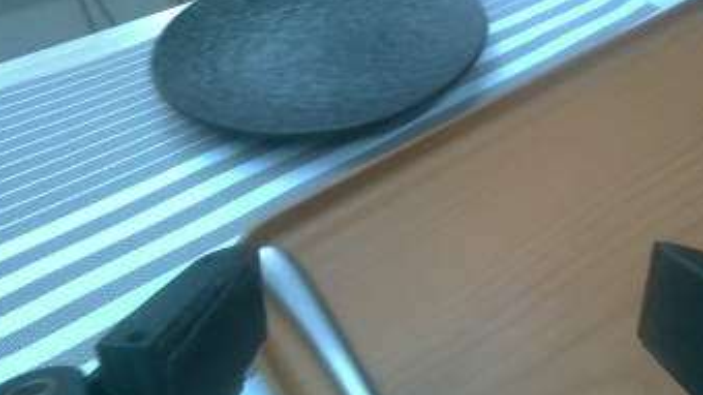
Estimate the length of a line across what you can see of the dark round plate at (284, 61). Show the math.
Physical size ≈ 19.2 cm
Edge pixels: (154, 61), (474, 61)
Size in the image = 474 - 154 = 320 px
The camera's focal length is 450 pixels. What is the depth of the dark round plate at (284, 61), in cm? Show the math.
Depth = focal length · physical size / size in the image = 450 · 19.2 / 320 = 27.0 cm
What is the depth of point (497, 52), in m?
0.291
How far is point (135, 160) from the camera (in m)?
0.247
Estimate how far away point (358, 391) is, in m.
0.159
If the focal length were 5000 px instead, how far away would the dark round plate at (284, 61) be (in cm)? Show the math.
Depth = focal length · physical size / size in the image = 5000 · 19.2 / 320 = 300.0 cm
